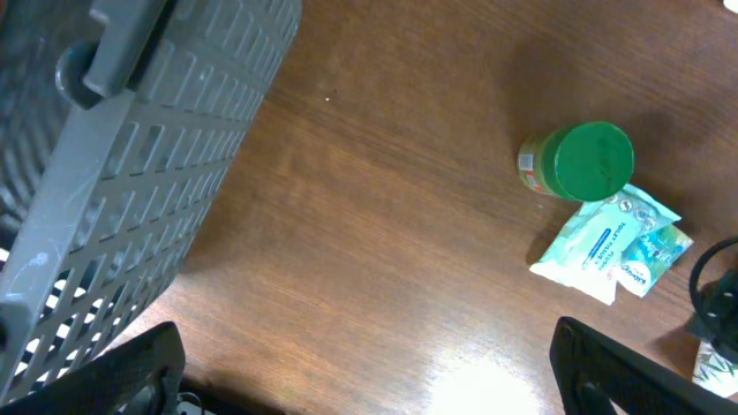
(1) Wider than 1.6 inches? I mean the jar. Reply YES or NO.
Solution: YES
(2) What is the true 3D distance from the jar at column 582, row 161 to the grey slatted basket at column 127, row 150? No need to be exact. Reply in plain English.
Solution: Close to 12 inches.
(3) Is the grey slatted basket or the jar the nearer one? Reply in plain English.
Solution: It's the grey slatted basket.
